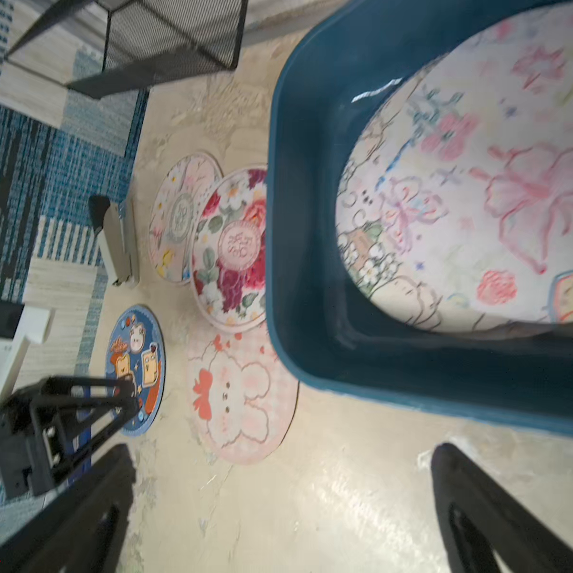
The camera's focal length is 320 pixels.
1. With a tolerance of 0.05 meters, is the gripper pointed at the rose coaster seen at (x=229, y=237)?
(A) No
(B) Yes
A
2. Tell me the horizontal and vertical moves to align the end effector with the top white doodle-printed coaster seen at (x=544, y=182).
(A) 0.140 meters to the left, then 0.056 meters down
(B) 0.140 meters to the right, then 0.056 meters down
(C) 0.140 meters to the left, then 0.056 meters up
(D) 0.140 meters to the right, then 0.056 meters up
D
3. how far in front of the tool tip is the top white doodle-printed coaster seen at (x=544, y=182), along the approach
(A) 0.117 meters
(B) 0.080 meters
A
